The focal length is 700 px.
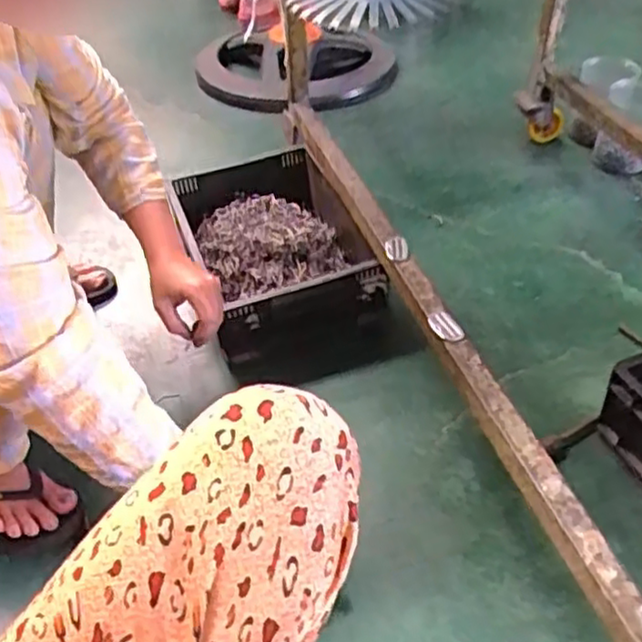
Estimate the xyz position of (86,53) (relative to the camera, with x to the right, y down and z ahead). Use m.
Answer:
(-0.260, -0.295, 0.781)

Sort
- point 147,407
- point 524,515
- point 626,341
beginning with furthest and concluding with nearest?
1. point 626,341
2. point 524,515
3. point 147,407

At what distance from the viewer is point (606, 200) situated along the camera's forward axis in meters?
1.293

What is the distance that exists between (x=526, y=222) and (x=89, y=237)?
737 mm

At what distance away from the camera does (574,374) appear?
947mm

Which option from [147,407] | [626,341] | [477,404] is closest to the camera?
[147,407]

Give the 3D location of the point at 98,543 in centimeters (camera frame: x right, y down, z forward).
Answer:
(-12.4, 12.4, 38.2)

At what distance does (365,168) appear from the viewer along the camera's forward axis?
1.140 m

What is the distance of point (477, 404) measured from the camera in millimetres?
708

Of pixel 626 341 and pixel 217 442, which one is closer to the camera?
pixel 217 442

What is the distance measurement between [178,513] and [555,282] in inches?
33.87

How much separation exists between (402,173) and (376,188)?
0.156 ft

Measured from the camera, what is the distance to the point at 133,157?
854 mm

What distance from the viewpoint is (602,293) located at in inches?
42.10

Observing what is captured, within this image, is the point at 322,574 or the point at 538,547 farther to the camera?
the point at 538,547

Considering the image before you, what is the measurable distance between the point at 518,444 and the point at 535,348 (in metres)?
0.346

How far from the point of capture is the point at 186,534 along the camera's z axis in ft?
1.199

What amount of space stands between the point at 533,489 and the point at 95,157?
0.612m

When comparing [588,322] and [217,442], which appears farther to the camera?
[588,322]

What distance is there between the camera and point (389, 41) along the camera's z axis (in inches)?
66.39

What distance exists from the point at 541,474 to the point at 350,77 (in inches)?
45.59

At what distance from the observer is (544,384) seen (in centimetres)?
93.4

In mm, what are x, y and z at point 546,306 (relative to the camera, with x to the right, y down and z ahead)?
(336, -21, 1051)
